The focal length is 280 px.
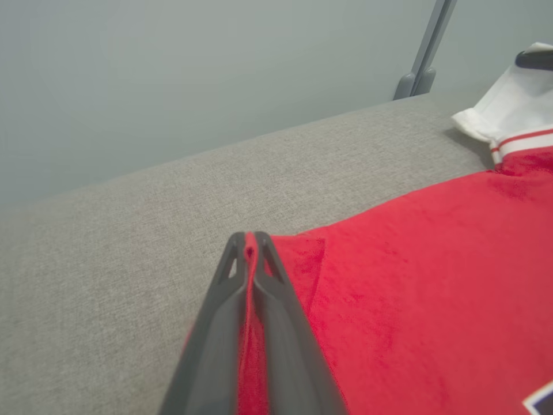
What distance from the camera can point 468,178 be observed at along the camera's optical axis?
8.21 inches

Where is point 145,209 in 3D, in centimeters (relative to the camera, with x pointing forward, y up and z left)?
(18.9, -0.2, 8.9)

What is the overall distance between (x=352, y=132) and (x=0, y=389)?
287 millimetres

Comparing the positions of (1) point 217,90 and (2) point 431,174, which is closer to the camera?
(2) point 431,174

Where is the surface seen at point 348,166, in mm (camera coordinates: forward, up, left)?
(224, 32, -55)

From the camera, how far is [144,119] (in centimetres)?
44.2

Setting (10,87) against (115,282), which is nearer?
(115,282)

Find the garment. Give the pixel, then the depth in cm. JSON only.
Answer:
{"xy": [434, 260], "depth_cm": 15.8}

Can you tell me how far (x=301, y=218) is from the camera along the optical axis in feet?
0.600

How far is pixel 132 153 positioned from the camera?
18.47 inches

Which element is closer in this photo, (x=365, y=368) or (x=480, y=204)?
(x=365, y=368)

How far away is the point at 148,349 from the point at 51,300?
63mm

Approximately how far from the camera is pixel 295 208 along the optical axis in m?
0.189

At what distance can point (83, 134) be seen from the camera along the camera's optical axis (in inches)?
16.12

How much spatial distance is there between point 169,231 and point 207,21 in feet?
1.170

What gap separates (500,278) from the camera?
15.2cm

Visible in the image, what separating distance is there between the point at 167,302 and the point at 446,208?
0.571 ft

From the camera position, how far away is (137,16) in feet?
1.129
